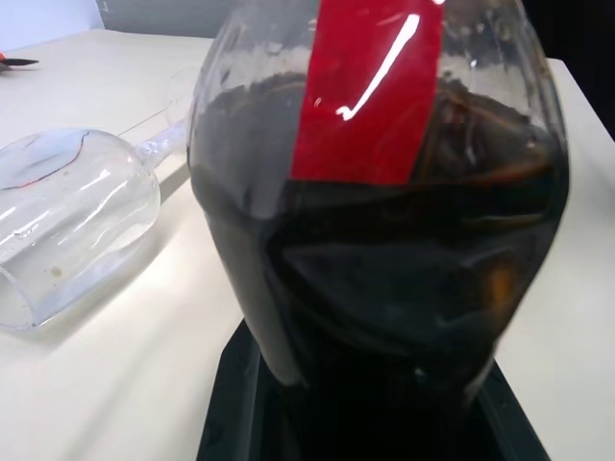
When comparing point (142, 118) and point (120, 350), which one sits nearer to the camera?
point (120, 350)

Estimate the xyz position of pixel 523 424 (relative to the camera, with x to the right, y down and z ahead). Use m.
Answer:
(0.035, 0.031, 0.061)

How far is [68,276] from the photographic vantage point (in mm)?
165

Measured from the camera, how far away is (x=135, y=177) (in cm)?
18.4

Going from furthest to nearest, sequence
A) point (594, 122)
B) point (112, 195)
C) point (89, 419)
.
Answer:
point (594, 122) → point (112, 195) → point (89, 419)

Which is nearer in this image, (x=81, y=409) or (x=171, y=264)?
(x=81, y=409)

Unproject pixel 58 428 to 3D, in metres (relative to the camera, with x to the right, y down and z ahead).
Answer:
(-0.083, 0.066, 0.126)

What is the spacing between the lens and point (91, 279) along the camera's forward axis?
171 mm

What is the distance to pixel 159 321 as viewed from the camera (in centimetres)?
16.3

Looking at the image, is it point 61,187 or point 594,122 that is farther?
point 594,122

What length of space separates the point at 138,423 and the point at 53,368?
45 mm

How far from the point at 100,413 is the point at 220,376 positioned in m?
0.087

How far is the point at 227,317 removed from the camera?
6.43 inches

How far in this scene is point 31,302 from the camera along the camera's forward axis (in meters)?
0.152

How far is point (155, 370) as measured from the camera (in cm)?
14.3

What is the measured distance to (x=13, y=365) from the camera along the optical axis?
14.5 centimetres

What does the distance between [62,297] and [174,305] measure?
0.046 meters

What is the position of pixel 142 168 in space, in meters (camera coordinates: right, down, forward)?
(-0.081, -0.032, 0.188)

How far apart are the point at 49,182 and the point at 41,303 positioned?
51 mm

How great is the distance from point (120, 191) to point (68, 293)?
0.167 ft

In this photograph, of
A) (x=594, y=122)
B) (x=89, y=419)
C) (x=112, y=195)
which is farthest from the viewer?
(x=594, y=122)

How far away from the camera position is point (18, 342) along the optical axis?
0.154 metres

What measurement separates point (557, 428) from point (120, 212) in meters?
0.195
